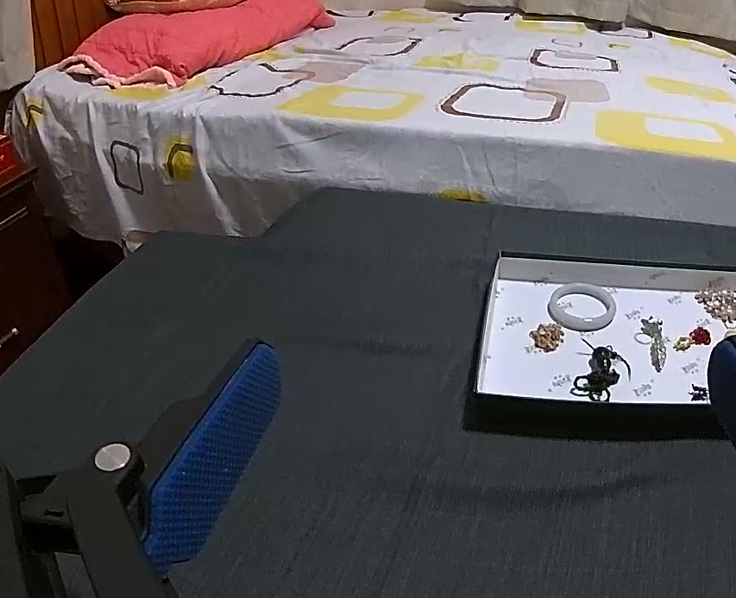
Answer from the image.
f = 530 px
how far away is the spot at pixel (328, 431) from the camera in this shot
0.429 m
Judge whether the spot at pixel (514, 475) lies more than 0.69 m away from the camera.
No
Between the spot at pixel (469, 446) and the spot at pixel (271, 512), how far is it?
0.161 m
